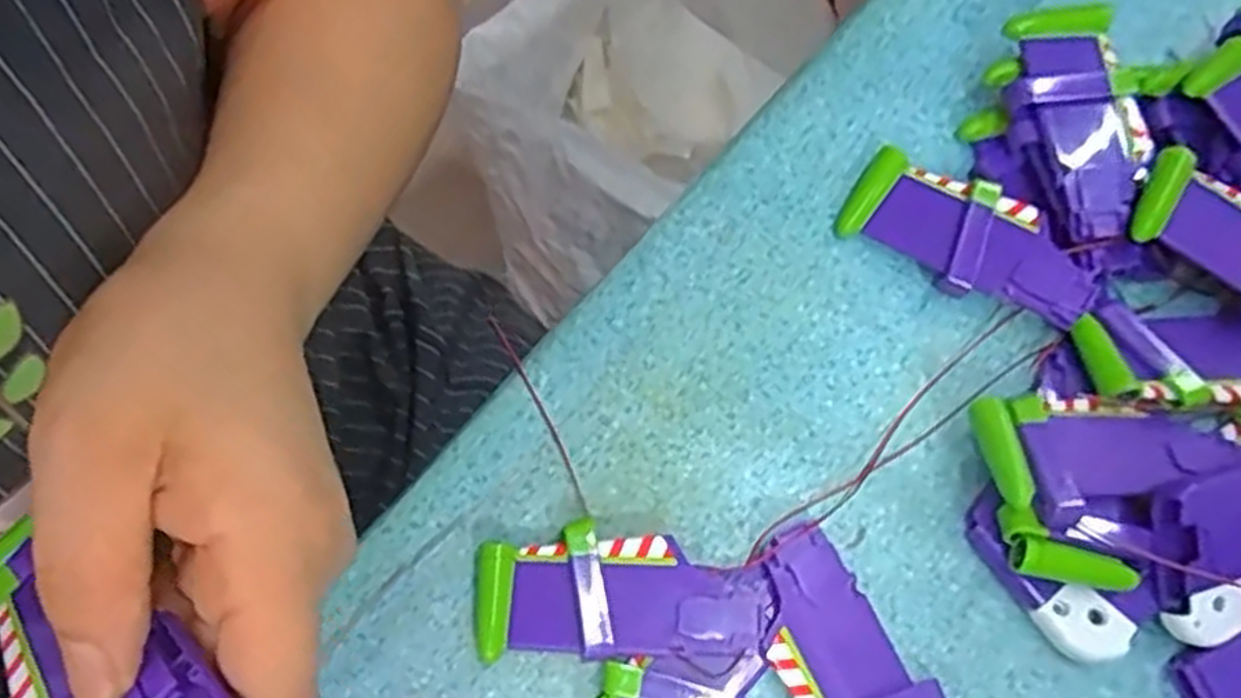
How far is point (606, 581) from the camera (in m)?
0.295
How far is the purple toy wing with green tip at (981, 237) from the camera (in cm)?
33.6
